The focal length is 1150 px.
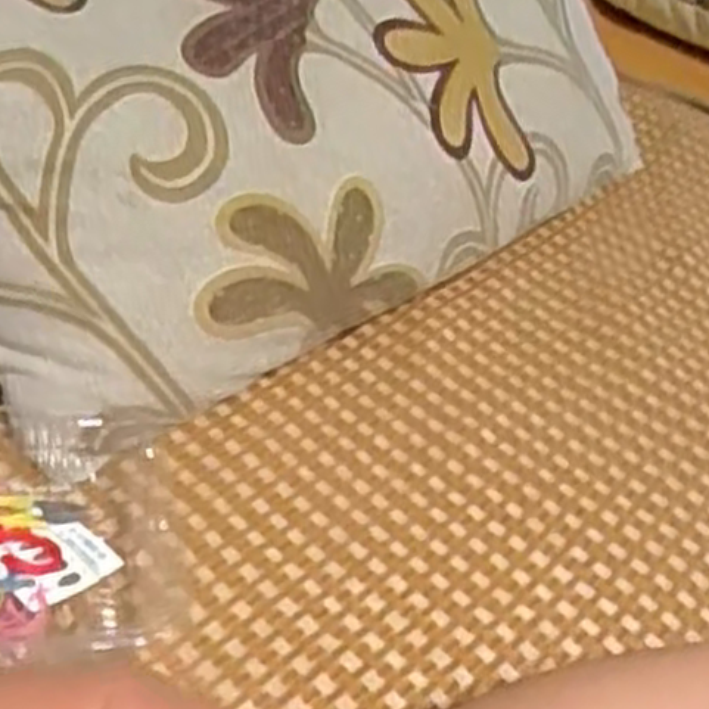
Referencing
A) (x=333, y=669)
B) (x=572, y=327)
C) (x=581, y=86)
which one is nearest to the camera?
(x=333, y=669)

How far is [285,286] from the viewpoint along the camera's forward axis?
2.408ft

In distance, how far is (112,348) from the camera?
675mm

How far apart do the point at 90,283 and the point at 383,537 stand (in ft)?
0.75

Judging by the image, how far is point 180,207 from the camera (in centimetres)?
69.0

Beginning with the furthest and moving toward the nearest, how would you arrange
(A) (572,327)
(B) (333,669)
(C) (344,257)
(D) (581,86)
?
(D) (581,86)
(A) (572,327)
(C) (344,257)
(B) (333,669)

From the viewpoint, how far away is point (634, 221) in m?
1.00

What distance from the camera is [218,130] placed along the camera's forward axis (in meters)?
0.71

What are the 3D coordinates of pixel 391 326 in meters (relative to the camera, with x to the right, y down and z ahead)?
(0.026, -0.021, 0.837)

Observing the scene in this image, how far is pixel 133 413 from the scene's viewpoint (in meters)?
0.69

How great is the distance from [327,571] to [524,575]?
0.11m

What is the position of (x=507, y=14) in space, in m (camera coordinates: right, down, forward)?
(0.121, -0.271, 0.913)

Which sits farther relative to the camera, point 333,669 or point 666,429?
point 666,429

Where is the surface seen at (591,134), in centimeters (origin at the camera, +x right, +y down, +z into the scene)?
(19.4, -18.1, 95.2)

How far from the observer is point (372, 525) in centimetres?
69.0

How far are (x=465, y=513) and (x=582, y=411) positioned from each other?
5.56 inches

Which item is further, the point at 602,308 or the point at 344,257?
the point at 602,308

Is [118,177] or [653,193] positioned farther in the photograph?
[653,193]

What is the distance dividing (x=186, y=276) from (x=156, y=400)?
77mm

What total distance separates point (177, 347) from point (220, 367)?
3.3 centimetres

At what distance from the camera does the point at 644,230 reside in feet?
3.25

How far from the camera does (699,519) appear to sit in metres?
0.73

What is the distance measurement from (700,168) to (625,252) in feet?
0.66
